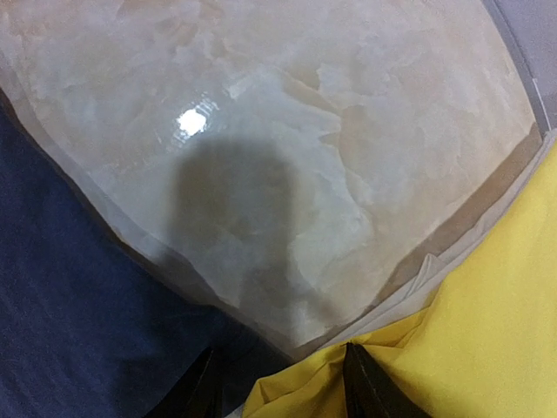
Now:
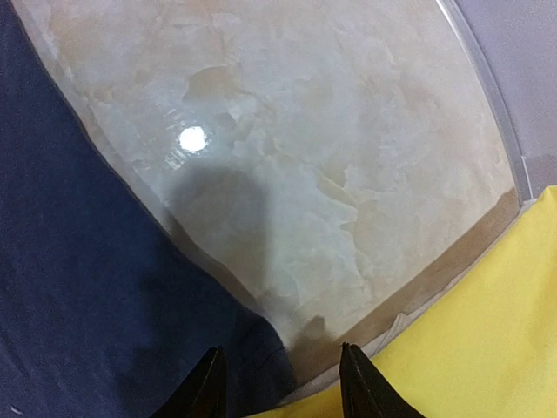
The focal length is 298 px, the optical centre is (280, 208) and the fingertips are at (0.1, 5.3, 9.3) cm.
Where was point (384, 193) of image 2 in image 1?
[372, 98]
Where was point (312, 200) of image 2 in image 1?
[278, 107]
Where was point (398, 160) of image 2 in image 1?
[385, 60]
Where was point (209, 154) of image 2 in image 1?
[147, 65]
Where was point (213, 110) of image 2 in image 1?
[151, 18]
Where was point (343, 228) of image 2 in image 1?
[324, 141]
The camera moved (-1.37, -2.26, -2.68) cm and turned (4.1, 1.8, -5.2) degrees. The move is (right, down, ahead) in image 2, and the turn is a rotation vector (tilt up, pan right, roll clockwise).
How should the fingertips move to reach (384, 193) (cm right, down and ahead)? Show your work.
Same point in image 1: (372, 98)
Lens distortion: too large to triangulate
Depth by eye: about 12.8 cm
Right of the camera: about 4.7 cm
Down from the camera: about -0.6 cm
Offset = (right, down, depth) - fingertips = (4.7, -0.6, 12.8) - (0.1, 5.3, 9.3) = (4.6, -5.9, 3.5) cm
Is that point where the fingertips would close? no
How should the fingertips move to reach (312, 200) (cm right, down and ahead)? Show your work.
Same point in image 1: (278, 107)
Lens distortion: small
With the camera's turn undone = (278, 107) rotated by (-4.1, -1.8, 5.2) degrees = (277, 130)
Parallax in y = 130 - 200 = -70 px
Pixels from centre = 130 - 208 = -78 px
Depth = (focal length * move down - pixels from centre * move ahead) / parallax = (298 * (-2.26) - (-78) * (-2.68)) / (-70) = (-673.48 - 209.04) / (-70) = -882.52 / (-70) = 12.6 cm
Right of the camera = (x - centre x) * depth / focal length = (312 - 280) * 12.6 / 298 = 1.4 cm
Down from the camera = (y - centre y) * depth / focal length = (200 - 208) * 12.6 / 298 = -0.3 cm
Offset = (right, down, depth) - fingertips = (1.4, -0.3, 12.6) - (0.1, 5.3, 9.3) = (1.3, -5.6, 3.3) cm
Is that point where the fingertips would close? no
